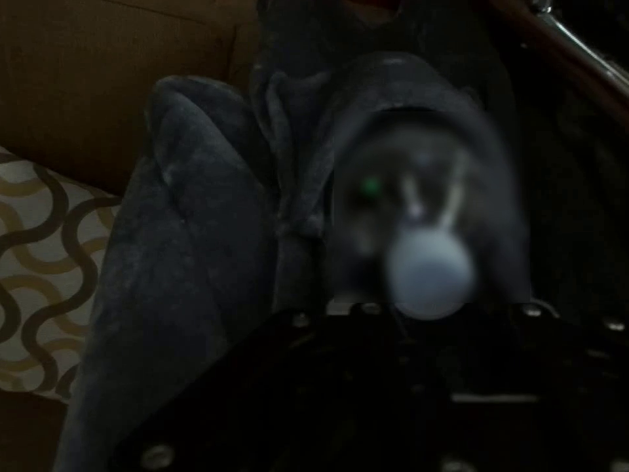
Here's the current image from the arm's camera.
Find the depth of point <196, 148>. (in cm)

It's 25.0 cm away.

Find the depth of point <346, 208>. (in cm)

It's 18.6 cm away.

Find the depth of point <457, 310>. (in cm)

It's 15.9 cm away.

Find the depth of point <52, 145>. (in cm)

It's 80.1 cm away.

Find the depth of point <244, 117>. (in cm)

It's 29.9 cm away.

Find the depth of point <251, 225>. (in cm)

It's 21.7 cm away.

